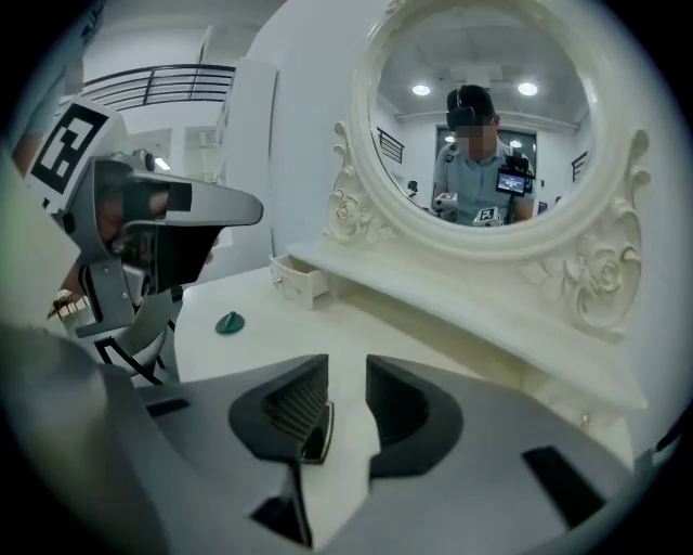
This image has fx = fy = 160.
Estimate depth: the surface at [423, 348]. 22.6 cm
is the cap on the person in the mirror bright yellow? no, it's dark, close to black
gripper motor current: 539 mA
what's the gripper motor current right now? 539 mA
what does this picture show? a fisheye view of two grippers at a pale vanity table with an ornate round mirror.
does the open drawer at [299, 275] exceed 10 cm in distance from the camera yes
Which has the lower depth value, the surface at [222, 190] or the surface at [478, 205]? the surface at [222, 190]
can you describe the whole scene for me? a gripper with dark ridged fingertips is reaching over a cream dressing table that has a round mirror in a carved frame. a second gripper with a black and white marker is on the left, near a small green object on the tabletop. the mirror reflects a person in a dark cap and a light blue shirt, with their face blurred out.
